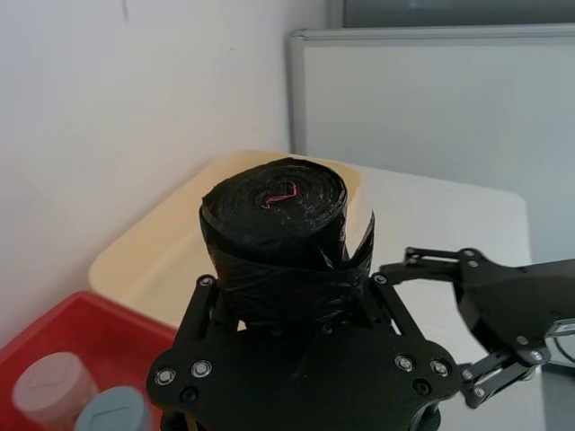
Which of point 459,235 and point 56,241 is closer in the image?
point 56,241

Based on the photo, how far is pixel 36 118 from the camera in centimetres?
35.4

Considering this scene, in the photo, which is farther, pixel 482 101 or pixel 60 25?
pixel 482 101

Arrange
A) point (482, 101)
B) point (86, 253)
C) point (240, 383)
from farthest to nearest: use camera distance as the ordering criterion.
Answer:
point (482, 101)
point (86, 253)
point (240, 383)

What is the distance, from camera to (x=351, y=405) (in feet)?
0.325

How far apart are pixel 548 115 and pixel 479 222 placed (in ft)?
1.100

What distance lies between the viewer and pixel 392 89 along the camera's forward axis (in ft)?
2.829

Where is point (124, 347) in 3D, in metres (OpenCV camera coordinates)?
(-0.194, 0.156, 0.421)

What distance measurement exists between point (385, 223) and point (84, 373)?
529 mm

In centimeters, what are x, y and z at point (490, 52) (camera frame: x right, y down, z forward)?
(43.7, -35.4, 75.2)

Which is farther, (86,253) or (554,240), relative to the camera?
(554,240)

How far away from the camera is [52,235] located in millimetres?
391

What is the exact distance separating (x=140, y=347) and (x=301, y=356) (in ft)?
1.171

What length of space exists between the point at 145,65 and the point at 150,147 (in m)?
0.109

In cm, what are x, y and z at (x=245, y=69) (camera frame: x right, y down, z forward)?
(-8.0, -28.8, 68.7)

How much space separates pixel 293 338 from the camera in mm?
123

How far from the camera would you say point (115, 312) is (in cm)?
40.1

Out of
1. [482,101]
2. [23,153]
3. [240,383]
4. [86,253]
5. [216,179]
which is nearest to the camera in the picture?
[240,383]

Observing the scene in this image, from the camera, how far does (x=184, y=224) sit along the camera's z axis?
1.831 feet

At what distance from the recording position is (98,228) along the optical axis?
446 mm

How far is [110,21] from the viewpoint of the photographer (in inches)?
16.20

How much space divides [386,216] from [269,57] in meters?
0.432

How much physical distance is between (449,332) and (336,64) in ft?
2.263
